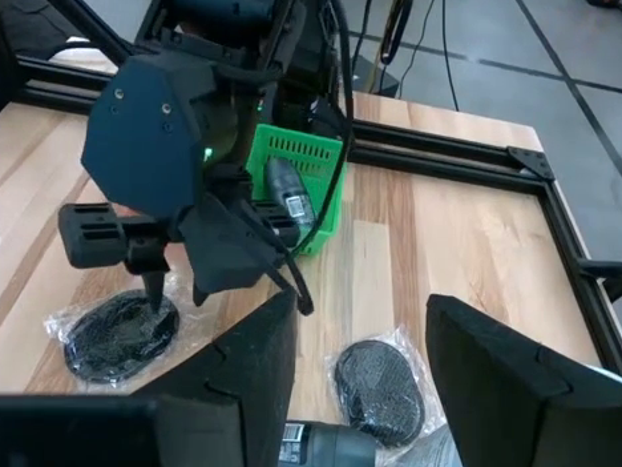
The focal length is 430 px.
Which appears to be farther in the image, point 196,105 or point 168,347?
point 168,347

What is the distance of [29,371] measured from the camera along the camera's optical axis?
353 mm

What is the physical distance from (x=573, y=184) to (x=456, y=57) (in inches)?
49.57

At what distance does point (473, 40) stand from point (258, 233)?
3.48m

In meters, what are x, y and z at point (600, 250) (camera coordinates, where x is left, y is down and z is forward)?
(-1.320, 0.079, 1.918)

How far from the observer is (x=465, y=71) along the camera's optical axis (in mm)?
2856

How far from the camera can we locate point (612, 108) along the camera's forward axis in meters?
2.87

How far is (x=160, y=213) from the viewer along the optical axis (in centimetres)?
22.2

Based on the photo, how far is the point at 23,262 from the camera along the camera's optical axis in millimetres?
414

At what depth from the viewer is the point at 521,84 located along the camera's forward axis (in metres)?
2.86

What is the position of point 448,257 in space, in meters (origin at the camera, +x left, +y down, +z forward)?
(-0.164, 0.028, 0.509)

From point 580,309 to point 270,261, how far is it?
40.4 centimetres

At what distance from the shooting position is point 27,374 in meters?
0.35

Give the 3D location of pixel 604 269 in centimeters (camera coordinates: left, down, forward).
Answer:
(-34.8, 4.3, 49.8)

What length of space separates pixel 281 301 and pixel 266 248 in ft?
0.64

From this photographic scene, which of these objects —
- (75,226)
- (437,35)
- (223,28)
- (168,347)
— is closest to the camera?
(223,28)

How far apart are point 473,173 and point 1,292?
0.56 meters

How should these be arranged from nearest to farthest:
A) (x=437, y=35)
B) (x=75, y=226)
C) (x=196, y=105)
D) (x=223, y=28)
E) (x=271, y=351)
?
1. (x=271, y=351)
2. (x=196, y=105)
3. (x=223, y=28)
4. (x=75, y=226)
5. (x=437, y=35)

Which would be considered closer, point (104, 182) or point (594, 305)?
point (104, 182)

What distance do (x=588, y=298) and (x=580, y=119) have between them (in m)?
2.73

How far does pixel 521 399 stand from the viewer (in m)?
0.06

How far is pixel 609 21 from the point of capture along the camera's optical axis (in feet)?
13.14

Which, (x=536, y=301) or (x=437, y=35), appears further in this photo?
(x=437, y=35)
